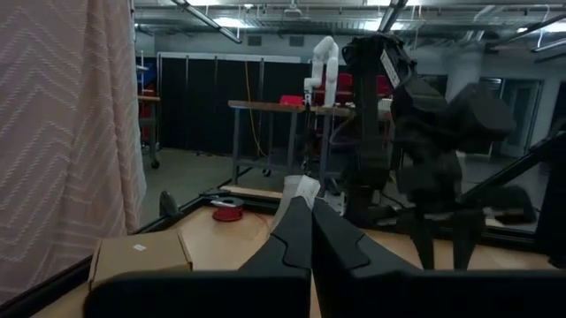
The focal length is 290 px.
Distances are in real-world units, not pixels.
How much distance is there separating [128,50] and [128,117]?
293mm

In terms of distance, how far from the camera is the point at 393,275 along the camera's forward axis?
4.3 cm

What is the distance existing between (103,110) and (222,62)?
3890 mm

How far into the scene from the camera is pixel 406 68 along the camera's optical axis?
0.50m

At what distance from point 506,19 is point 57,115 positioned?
5.33 m

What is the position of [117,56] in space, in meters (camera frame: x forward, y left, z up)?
(1.164, 0.688, 0.430)

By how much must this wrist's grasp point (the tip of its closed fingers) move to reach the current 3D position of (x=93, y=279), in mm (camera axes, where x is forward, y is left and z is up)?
(187, 210, -105)

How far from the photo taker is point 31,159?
34.52 inches

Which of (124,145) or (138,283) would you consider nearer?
(138,283)

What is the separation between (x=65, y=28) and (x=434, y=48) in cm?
537.1

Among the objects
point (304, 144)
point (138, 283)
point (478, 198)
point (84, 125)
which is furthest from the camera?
point (304, 144)

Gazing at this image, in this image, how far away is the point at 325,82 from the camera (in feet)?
8.65

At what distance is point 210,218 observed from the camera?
2.000 feet

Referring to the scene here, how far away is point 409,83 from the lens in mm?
457

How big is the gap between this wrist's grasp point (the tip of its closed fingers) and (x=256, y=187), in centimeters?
313.3

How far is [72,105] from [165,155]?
158.63 inches

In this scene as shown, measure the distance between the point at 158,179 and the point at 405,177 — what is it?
3505 mm

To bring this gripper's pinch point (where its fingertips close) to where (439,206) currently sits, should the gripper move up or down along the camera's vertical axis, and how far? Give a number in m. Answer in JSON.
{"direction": "down", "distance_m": 0.038}

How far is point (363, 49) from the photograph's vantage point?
0.59 meters

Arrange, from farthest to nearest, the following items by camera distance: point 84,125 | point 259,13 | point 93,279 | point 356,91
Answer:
point 259,13
point 84,125
point 356,91
point 93,279

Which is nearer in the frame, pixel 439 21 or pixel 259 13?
pixel 439 21

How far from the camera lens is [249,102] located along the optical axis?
275.6cm

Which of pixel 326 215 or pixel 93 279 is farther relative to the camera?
pixel 93 279

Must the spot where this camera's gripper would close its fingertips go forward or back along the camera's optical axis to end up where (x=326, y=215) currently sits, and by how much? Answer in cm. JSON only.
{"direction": "back", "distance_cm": 2.2}

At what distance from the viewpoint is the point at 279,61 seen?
4541mm

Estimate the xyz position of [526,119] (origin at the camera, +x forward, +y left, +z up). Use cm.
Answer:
(464.0, -396.3, 68.7)

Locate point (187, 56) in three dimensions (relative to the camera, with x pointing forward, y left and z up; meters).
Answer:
(4.800, 1.633, 1.763)
